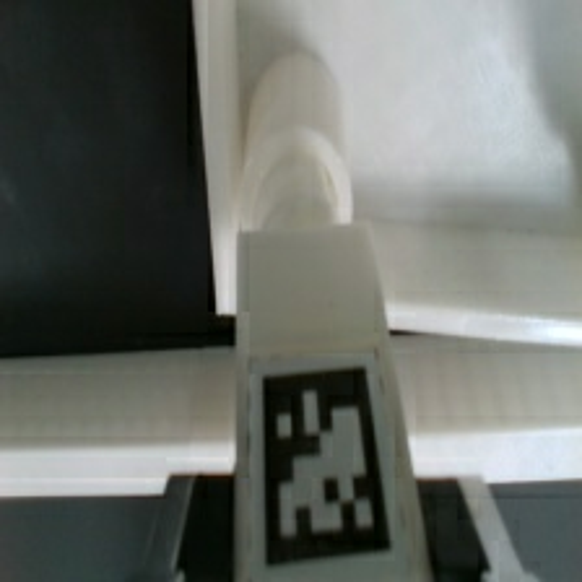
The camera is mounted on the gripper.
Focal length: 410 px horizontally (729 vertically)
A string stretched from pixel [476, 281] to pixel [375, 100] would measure 5.2 cm.
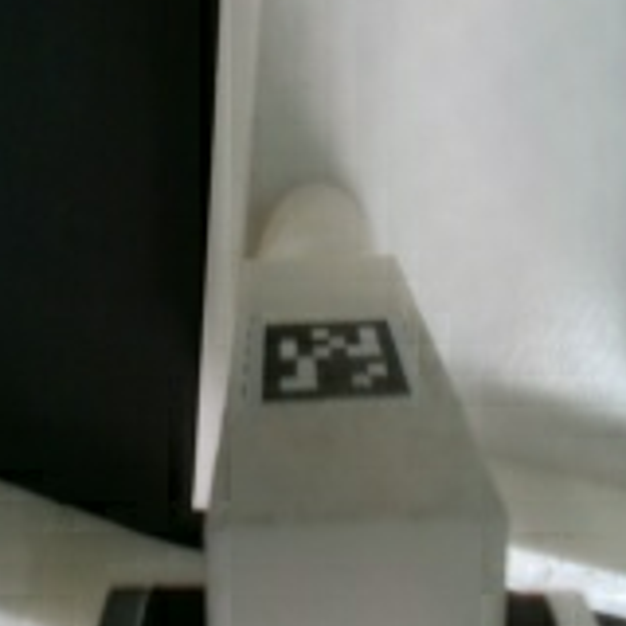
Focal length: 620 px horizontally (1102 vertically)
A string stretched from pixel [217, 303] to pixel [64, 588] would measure 6.6 cm.
